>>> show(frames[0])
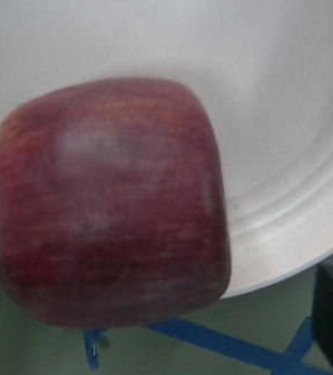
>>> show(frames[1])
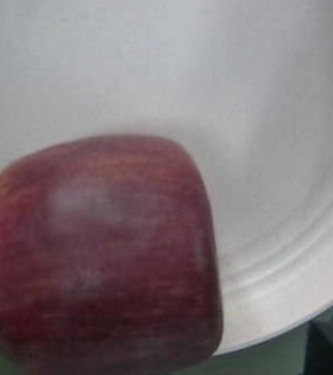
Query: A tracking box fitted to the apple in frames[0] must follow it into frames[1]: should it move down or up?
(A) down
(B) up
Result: A
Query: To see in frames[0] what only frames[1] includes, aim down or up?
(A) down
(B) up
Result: B
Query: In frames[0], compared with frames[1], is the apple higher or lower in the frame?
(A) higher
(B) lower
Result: A
